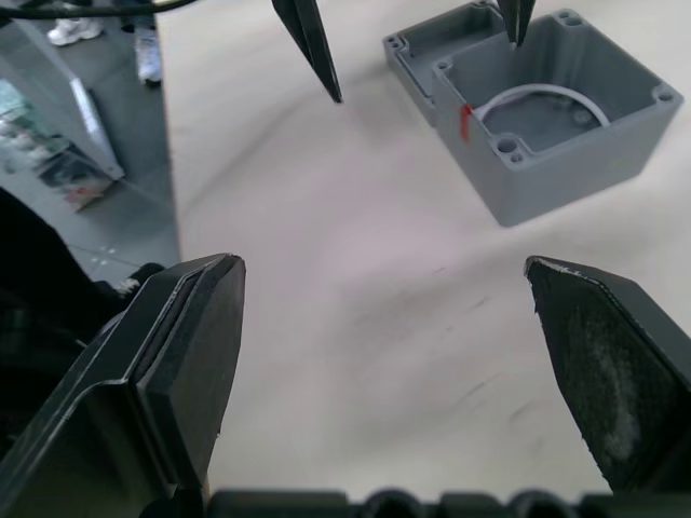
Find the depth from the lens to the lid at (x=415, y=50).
Estimated at 25.6cm.
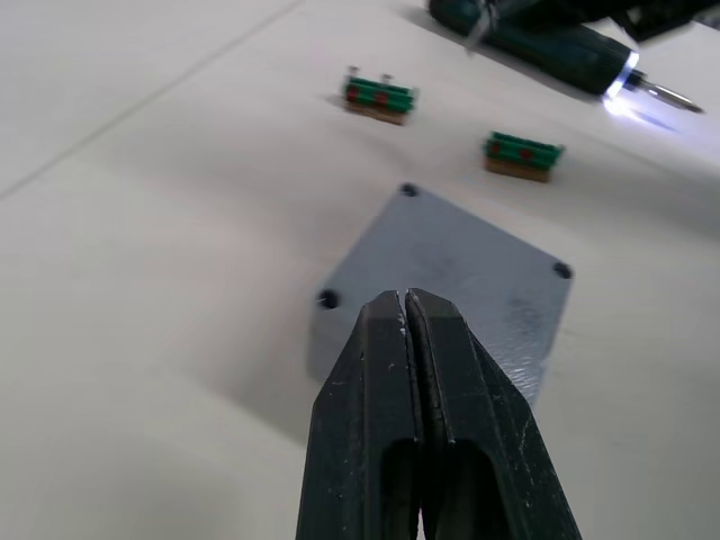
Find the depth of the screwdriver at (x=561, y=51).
Estimated at 35.2cm.
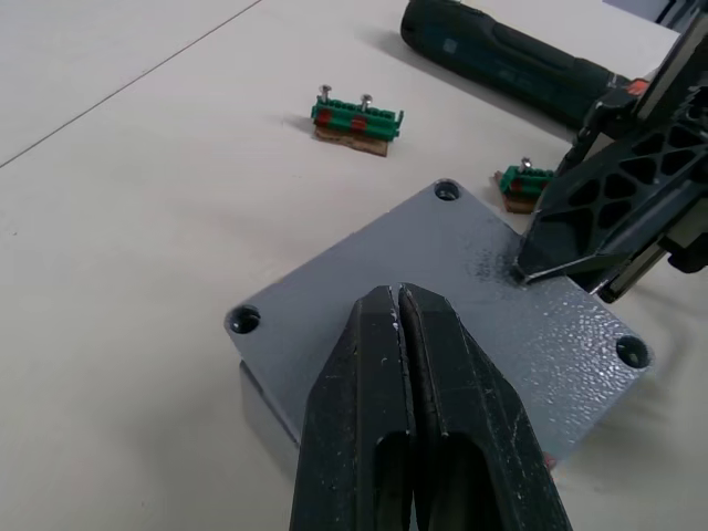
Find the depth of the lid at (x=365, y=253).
Estimated at 12.1cm.
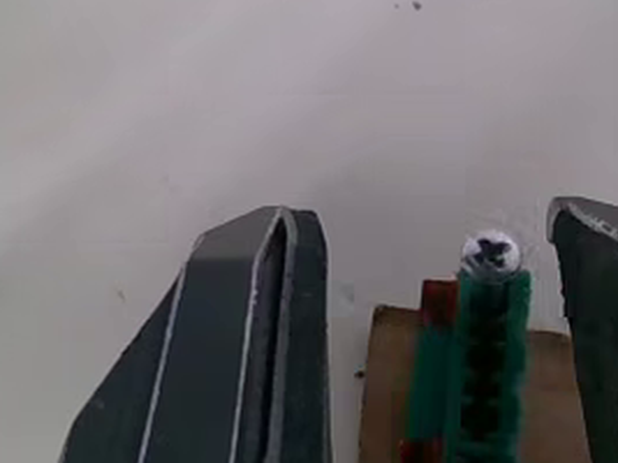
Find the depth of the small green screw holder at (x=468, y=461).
Estimated at 9.3cm.
